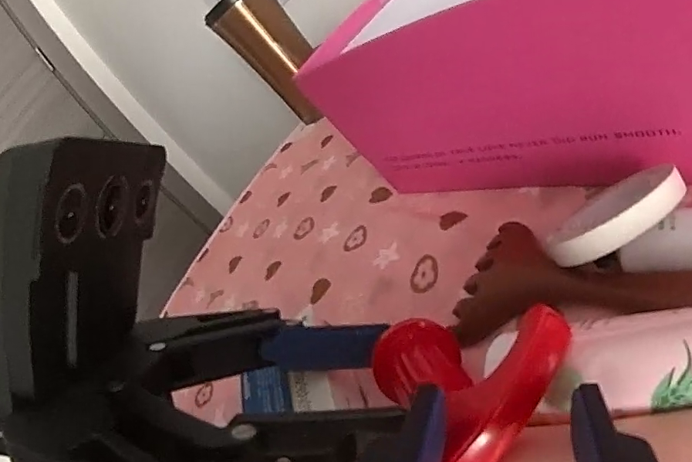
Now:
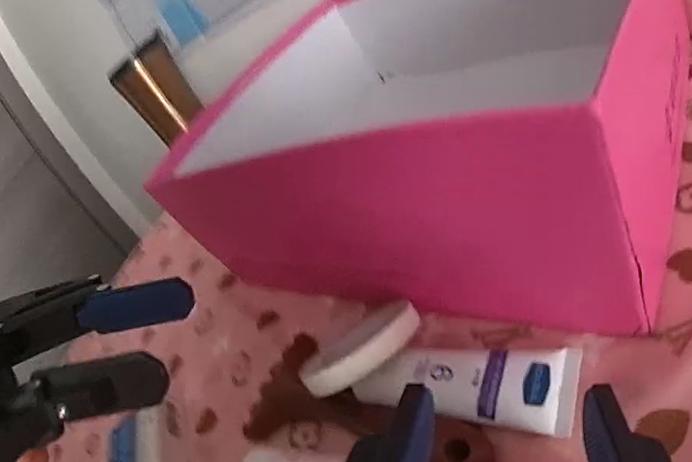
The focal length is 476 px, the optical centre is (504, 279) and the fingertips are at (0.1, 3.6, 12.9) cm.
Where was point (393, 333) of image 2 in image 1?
[670, 186]
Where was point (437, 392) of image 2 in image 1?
out of view
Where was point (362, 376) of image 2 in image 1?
[638, 234]
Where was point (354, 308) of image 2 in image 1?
[569, 191]
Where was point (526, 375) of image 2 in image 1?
out of view
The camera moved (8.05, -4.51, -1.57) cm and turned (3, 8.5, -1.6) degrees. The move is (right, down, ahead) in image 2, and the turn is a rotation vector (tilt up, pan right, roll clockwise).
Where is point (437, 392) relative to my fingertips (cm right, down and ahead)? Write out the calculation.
Match in image 1: out of view, so can't triangulate
Estimated depth ≈ 17.6 cm
Right of the camera = (x - centre x) · depth / focal length = (437 - 504) · 17.6 / 476 = -2.5 cm
Down from the camera = (y - centre y) · depth / focal length = (392 - 279) · 17.6 / 476 = 4.2 cm
From the fingertips = (right, down, depth) - fingertips = (-2.5, 4.2, 17.6) - (0.1, 3.6, 12.9) = (-2.6, 0.6, 4.7) cm
Would closing now pinch that exact spot? no
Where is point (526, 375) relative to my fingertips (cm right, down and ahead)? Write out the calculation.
Match in image 1: out of view, so can't triangulate
Estimated depth ≈ 17.4 cm
Right of the camera = (x - centre x) · depth / focal length = (526 - 504) · 17.4 / 476 = 0.8 cm
Down from the camera = (y - centre y) · depth / focal length = (375 - 279) · 17.4 / 476 = 3.5 cm
From the fingertips = (right, down, depth) - fingertips = (0.8, 3.5, 17.4) - (0.1, 3.6, 12.9) = (0.7, -0.1, 4.5) cm
Would closing now pinch that exact spot? no
